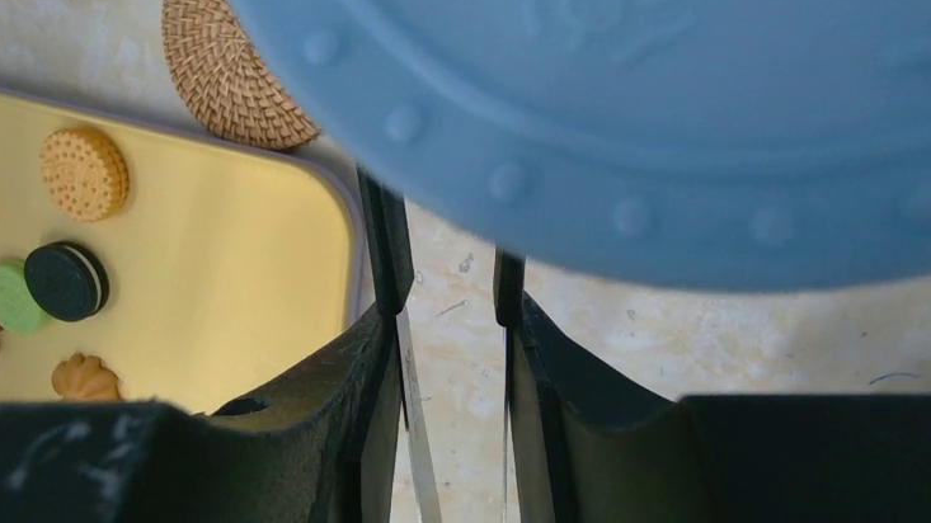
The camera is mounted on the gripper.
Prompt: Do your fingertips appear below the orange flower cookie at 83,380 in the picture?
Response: no

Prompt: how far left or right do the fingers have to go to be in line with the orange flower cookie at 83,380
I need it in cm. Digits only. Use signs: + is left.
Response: 22.8

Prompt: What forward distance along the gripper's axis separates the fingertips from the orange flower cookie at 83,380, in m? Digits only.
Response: 0.056

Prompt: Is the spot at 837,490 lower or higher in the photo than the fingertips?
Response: lower

